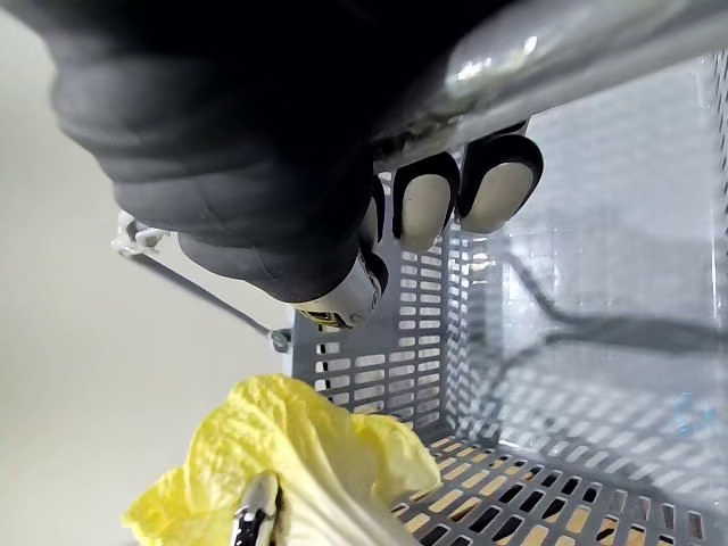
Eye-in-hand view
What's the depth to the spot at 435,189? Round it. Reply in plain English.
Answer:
The camera is 0.09m from the spot at 435,189.
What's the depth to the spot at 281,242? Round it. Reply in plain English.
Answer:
The camera is 0.07m from the spot at 281,242.
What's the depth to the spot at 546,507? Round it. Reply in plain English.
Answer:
The camera is 0.21m from the spot at 546,507.
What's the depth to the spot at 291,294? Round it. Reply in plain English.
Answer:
The camera is 0.09m from the spot at 291,294.
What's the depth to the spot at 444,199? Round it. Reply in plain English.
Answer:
The camera is 0.09m from the spot at 444,199.
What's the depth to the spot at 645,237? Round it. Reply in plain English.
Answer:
The camera is 0.25m from the spot at 645,237.
